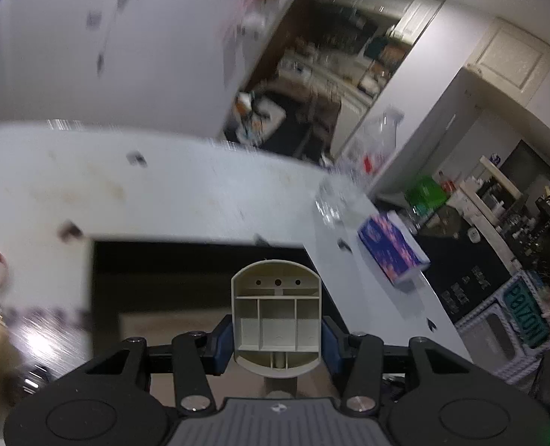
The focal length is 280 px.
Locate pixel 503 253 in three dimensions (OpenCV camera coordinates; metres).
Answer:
(1.171, 0.114, 1.072)

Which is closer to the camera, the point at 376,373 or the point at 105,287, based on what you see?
the point at 376,373

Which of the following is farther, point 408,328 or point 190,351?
point 408,328

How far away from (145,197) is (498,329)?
1.527 metres

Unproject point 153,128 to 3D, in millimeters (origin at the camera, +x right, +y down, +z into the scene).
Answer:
(-497, -402, 1038)

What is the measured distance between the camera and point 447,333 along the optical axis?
1.329ft

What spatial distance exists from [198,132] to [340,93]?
142.2cm

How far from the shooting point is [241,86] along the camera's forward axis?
42.18 inches

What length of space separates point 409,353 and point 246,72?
117.9cm

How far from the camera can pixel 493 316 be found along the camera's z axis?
1026 millimetres

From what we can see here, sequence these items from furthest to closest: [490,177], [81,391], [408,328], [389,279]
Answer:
1. [490,177]
2. [389,279]
3. [408,328]
4. [81,391]

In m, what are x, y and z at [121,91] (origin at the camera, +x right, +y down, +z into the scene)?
(-0.578, -0.521, 0.866)

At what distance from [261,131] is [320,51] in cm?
231.7

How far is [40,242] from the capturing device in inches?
8.08

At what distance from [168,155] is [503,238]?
1518 millimetres

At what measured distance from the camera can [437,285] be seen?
136.7cm

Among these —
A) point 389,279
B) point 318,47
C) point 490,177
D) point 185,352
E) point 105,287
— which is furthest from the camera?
point 318,47

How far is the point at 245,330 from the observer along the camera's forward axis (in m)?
0.124

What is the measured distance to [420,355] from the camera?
7.4 cm

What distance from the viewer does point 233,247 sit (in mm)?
239

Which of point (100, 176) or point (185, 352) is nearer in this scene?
point (185, 352)

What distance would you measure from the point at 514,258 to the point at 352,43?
262.5 cm

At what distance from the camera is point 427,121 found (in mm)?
1471
